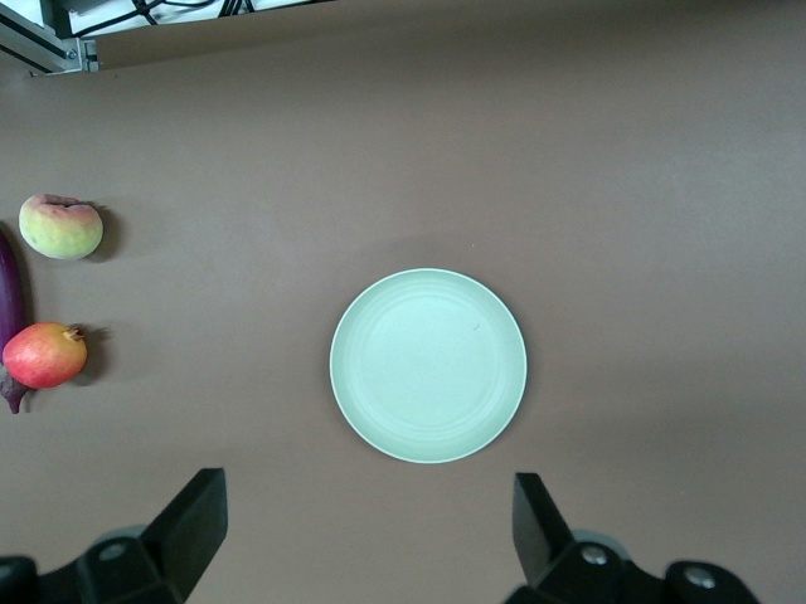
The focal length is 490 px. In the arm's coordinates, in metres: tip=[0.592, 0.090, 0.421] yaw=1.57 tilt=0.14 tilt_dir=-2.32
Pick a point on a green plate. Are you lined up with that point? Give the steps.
Green plate: at (430, 351)
Where the gripper would land: (430, 347)
Error right in the picture ~ -0.001 m
Error up in the picture ~ -0.005 m
Picture right, in the arm's axes = (cos(yaw), sin(yaw)) = (cos(1.57), sin(1.57)) = (0.001, 1.000)
Picture up, in the arm's axes = (-sin(yaw), cos(yaw)) = (-1.000, 0.001)
Move = error right * picture right + error up * picture up = -0.001 * (0.001, 1.000) + (-0.005) * (-1.000, 0.001) = (0.005, -0.001) m
Target = tip + move = (0.592, 0.090) + (0.005, -0.001) = (0.597, 0.089) m
Distance to move = sqrt(0.005**2 + (-0.001)**2) = 0.005 m
Lined up (within 0.02 m)? 0.005 < 0.02, so yes
